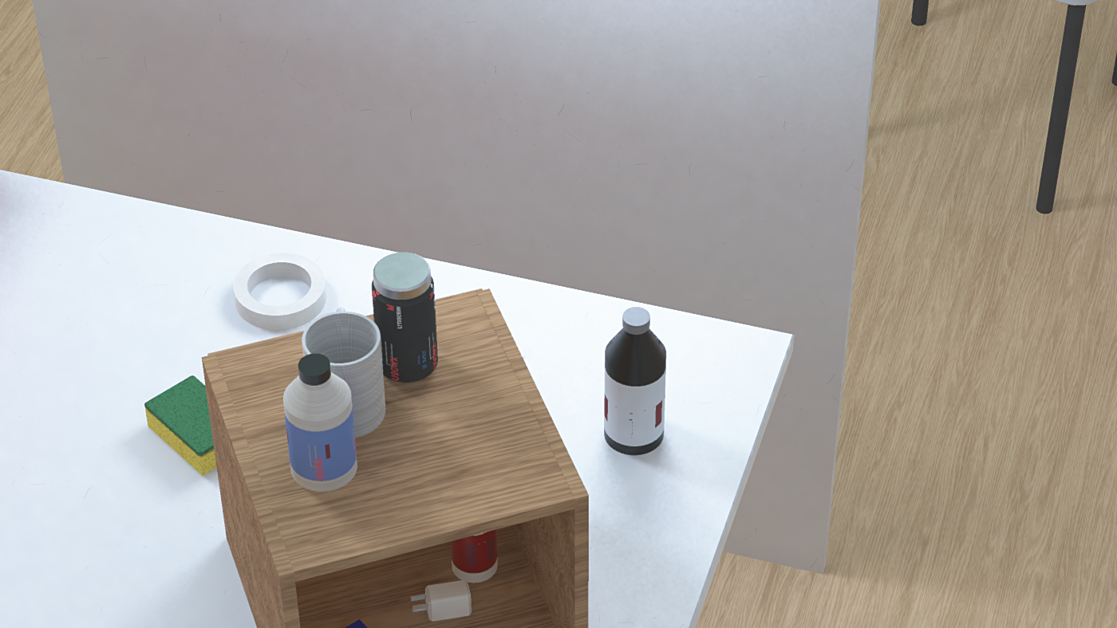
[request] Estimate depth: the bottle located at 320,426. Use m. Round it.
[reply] approx. 2.5 meters
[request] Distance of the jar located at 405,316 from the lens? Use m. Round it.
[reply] approx. 2.6 meters
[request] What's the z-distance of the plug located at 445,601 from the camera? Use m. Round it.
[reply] approx. 2.8 meters
